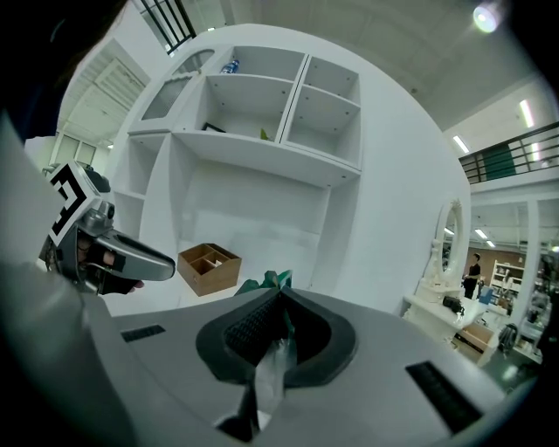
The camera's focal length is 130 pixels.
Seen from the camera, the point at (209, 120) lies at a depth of 52.4 centimetres.
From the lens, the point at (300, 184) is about 63.2 centimetres away.
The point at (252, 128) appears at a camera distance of 58.9 centimetres.
